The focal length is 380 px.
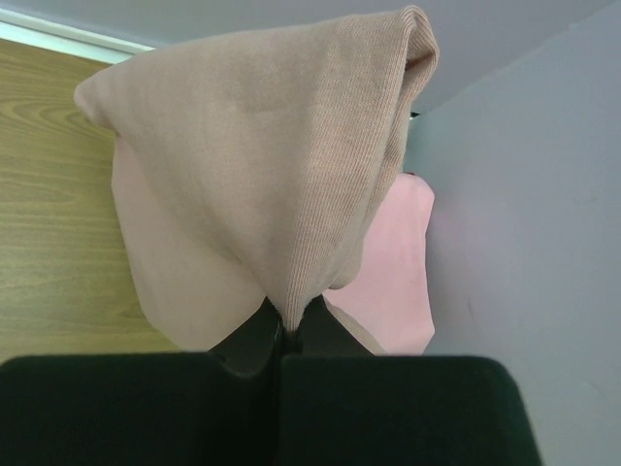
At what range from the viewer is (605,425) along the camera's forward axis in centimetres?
28.9

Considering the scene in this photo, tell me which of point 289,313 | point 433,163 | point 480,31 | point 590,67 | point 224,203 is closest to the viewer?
point 289,313

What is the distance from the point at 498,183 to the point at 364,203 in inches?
13.74

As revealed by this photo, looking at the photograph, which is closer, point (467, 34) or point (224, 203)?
point (224, 203)

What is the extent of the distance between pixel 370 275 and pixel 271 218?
11.43 inches

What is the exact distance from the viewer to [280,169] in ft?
0.411

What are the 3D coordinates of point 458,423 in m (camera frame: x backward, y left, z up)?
(-0.030, -0.011, -0.015)

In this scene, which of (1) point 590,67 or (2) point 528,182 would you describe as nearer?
(1) point 590,67

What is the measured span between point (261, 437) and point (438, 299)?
17.32 inches

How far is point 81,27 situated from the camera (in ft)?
1.204

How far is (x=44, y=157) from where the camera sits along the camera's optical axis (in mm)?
343

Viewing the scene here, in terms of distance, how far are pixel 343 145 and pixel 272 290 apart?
47 mm

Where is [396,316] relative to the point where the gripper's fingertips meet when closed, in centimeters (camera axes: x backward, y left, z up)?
(-25.2, -9.4, -6.7)

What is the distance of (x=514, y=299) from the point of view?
37.1 cm

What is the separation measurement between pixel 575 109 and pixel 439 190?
0.178m

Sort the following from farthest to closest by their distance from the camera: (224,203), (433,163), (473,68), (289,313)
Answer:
(433,163), (473,68), (224,203), (289,313)

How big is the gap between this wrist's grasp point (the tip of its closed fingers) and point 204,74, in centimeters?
9.2

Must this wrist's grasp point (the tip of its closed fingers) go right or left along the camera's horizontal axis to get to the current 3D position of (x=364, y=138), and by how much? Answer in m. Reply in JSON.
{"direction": "right", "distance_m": 0.020}

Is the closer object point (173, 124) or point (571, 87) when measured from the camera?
point (173, 124)

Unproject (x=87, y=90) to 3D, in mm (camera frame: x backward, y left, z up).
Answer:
(-236, 141, 90)

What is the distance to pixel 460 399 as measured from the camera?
0.102ft

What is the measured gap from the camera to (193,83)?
0.157m

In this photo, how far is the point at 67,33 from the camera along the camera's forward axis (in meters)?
0.361

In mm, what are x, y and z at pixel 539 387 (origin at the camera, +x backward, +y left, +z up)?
(-340, -204, -138)

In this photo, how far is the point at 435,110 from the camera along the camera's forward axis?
1.658 feet

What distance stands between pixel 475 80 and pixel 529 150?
0.119 metres

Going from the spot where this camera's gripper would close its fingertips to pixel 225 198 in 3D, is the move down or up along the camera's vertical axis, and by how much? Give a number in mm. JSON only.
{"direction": "up", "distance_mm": 34}
